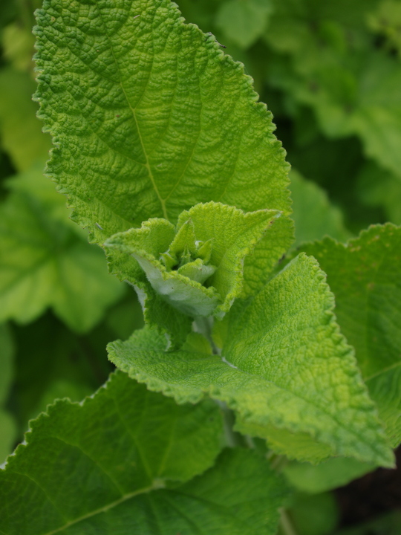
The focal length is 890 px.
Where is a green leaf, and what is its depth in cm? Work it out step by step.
Position in the image: (275, 371)
Edge pixels: (111, 344), (373, 406)
Size in pixels = √((373 - 111)² + (406 - 344)²) = 269 px
Actual size ≈ 6.7 cm
Depth = focal length × actual size / size in pixels = 890 × 6.7 / 269 = 22.2 cm
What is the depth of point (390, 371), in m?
0.287
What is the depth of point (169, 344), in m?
0.254
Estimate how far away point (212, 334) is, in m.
0.269
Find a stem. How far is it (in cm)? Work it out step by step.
Position in the image: (229, 429)
Edge pixels: (217, 400), (238, 446)
Size in pixels = √((238 - 217)² + (446 - 400)²) = 51 px
Actual size ≈ 1.8 cm
Depth = focal length × actual size / size in pixels = 890 × 1.8 / 51 = 31.4 cm
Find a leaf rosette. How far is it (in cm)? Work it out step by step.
Position in the image: (189, 257)
Edge pixels: (119, 276), (280, 214)
Size in pixels = √((280 - 119)² + (276 - 214)²) = 173 px
Actual size ≈ 4.7 cm
Depth = focal length × actual size / size in pixels = 890 × 4.7 / 173 = 24.2 cm
